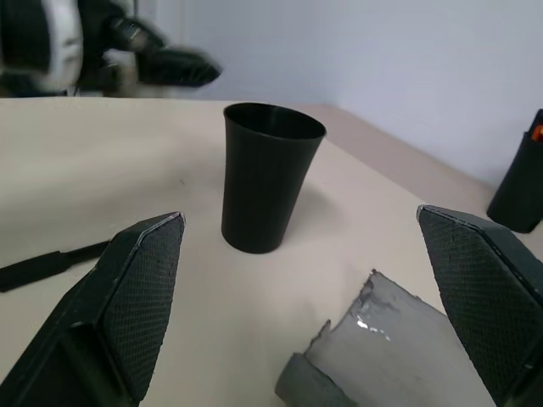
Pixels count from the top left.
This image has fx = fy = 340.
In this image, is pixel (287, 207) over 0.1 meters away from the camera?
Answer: Yes.
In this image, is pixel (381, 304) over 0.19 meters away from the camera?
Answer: Yes.
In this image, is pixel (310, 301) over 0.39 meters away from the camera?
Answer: No.
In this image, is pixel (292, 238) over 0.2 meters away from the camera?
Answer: Yes.
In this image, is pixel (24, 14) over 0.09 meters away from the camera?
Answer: Yes.
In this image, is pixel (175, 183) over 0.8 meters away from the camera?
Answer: No.
